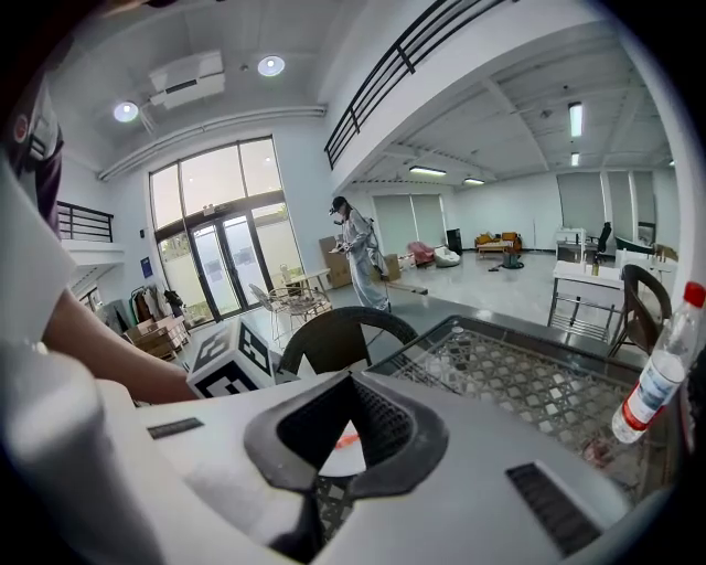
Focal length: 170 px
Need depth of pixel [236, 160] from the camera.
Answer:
2.85 m
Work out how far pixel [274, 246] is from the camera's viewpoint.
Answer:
3.64 m
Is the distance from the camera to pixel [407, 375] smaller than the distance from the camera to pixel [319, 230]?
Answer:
yep
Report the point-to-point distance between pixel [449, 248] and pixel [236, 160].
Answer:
7.09 m
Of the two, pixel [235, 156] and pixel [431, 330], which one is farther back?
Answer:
pixel [235, 156]
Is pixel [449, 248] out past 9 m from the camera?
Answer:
nope
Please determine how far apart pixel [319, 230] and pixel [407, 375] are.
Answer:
3.91 m
